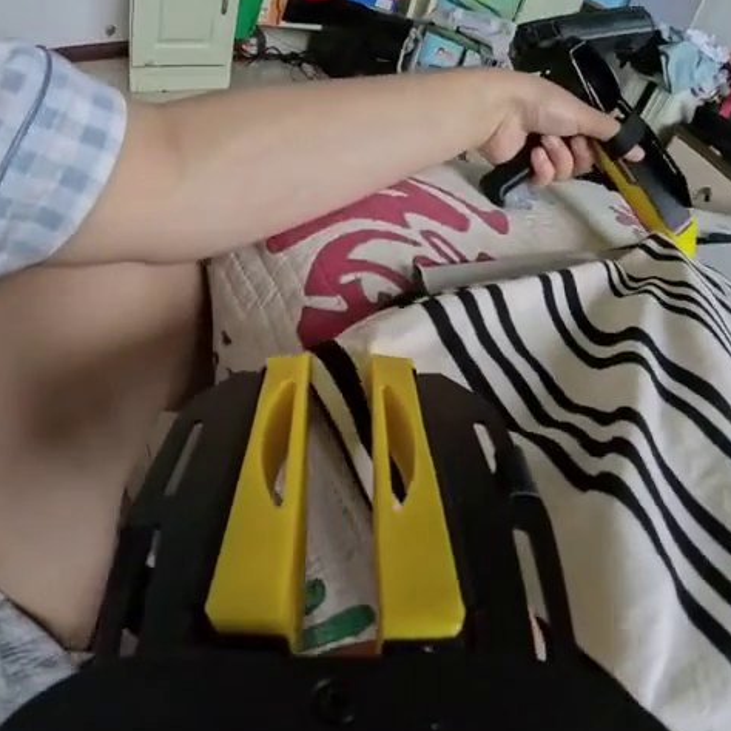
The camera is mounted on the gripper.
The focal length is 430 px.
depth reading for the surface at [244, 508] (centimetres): 7
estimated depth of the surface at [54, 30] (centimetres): 135
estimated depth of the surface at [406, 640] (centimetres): 6
